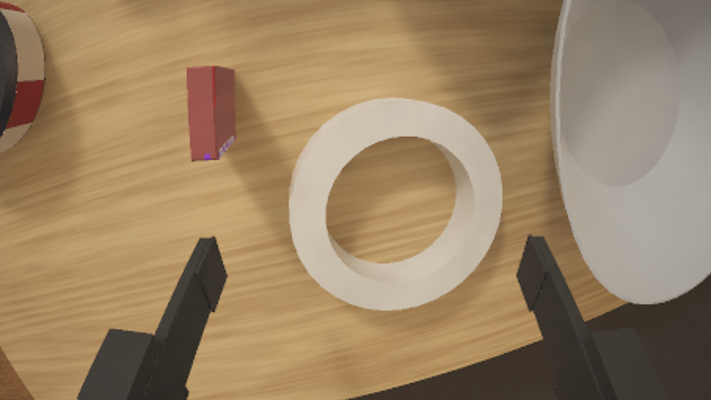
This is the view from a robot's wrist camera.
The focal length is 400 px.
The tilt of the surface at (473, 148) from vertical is 90°.
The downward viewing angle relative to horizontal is 70°.
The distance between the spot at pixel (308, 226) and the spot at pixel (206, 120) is 7 cm.
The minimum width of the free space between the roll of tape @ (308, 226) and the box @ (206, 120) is 3 cm.
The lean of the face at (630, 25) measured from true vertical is 90°.
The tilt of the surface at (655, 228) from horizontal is 51°.
